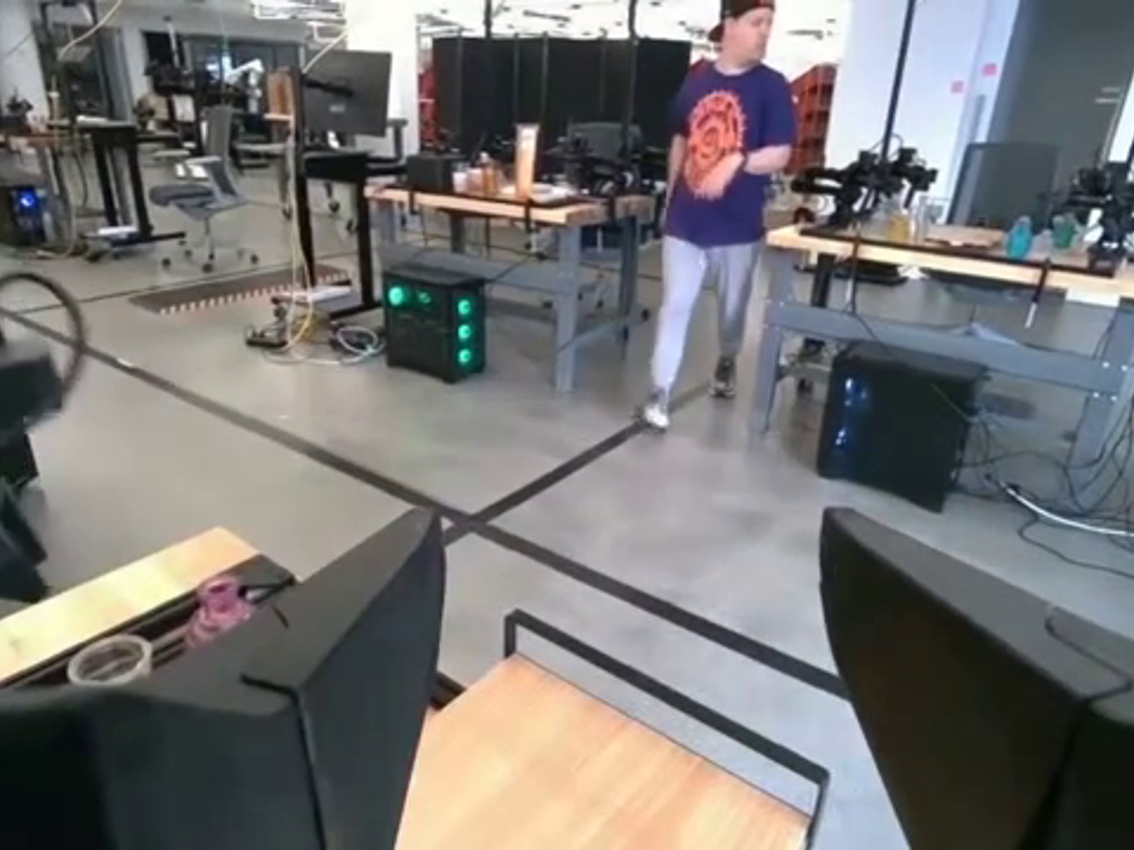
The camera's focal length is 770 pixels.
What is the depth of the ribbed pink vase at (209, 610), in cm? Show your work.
Real size ≈ 4.6 cm
Edge pixels: (187, 623), (239, 594)
Size in the image = √((239 - 187)² + (623 - 594)²) = 60 px
Distance from the camera = focal length × real size / size in the image = 770 × 4.6 / 60 = 59.0 cm
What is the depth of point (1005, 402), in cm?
307.1
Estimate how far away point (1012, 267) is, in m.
2.522
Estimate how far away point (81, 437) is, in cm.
311.1
